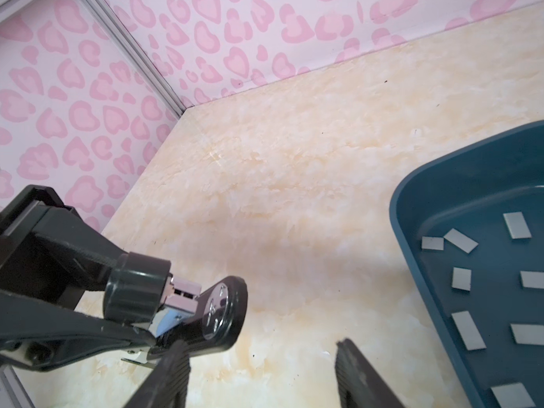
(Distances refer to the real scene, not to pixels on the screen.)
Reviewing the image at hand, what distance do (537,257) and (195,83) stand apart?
796 millimetres

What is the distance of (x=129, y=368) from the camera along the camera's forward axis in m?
0.349

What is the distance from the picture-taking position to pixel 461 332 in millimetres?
210

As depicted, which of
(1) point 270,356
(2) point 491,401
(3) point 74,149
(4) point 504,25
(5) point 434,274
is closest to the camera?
(2) point 491,401

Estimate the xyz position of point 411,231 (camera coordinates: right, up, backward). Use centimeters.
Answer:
(13.4, -2.5, -26.1)

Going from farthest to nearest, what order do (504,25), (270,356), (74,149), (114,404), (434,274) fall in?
(74,149) > (504,25) > (114,404) > (270,356) > (434,274)

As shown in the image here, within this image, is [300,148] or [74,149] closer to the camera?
[300,148]

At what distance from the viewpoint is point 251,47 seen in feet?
2.033

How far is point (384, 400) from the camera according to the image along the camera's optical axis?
6.6 centimetres

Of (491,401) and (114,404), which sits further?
(114,404)

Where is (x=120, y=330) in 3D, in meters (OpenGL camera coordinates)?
(-0.078, -0.061, -0.131)

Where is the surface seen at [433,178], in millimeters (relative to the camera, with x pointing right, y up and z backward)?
(145, 22, -244)

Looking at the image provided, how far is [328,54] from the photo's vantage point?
56.9 cm

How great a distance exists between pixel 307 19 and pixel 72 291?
577 millimetres

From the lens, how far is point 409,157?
1.096 ft

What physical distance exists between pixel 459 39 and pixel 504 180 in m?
0.281

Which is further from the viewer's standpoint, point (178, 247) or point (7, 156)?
point (7, 156)

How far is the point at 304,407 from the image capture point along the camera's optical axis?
9.24 inches

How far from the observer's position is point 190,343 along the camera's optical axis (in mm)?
139

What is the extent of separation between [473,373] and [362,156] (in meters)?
0.247

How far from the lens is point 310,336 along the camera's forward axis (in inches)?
10.50

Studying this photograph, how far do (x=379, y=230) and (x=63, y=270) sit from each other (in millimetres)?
288

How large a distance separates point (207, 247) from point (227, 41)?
18.93 inches
